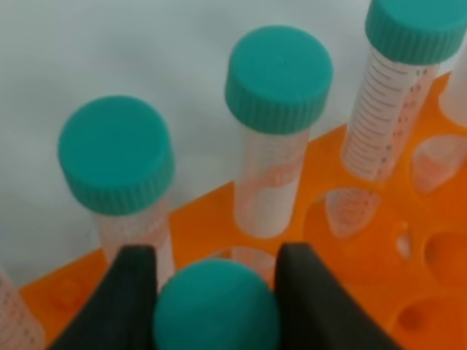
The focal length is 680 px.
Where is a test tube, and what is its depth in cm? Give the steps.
Location: (216, 327)
Edges: (153, 325), (278, 325)
Apparent size = 278 - 153 = 125 px
Physical size ~ 1.9 cm
Distance = focal length * physical size / apparent size = 680 * 1.9 / 125 = 10.3 cm
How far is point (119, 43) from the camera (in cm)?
29.6
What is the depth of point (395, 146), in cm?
17.8
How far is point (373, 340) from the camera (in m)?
0.09
